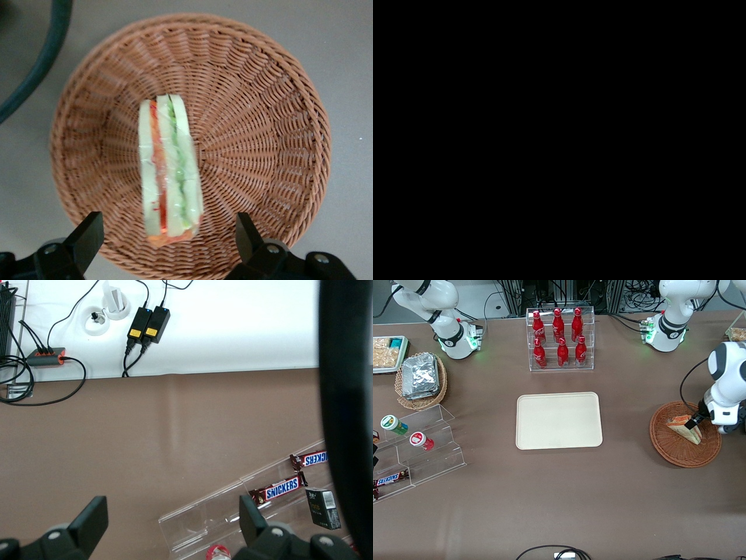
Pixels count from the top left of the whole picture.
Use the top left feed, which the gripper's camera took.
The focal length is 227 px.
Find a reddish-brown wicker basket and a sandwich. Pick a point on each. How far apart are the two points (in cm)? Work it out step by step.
Reddish-brown wicker basket: at (262, 134), depth ≈ 26.6 cm
Sandwich: at (169, 171), depth ≈ 19.2 cm
Offset across the image ≈ 10.9 cm
Depth offset = 26.6 - 19.2 = 7.4 cm
Distance = sqrt(offset across the image^2 + depth offset^2) = sqrt(10.9^2 + 7.4^2) = 13.2 cm
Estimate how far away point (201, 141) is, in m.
0.270
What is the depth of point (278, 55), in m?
0.212
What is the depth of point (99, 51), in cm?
22.4
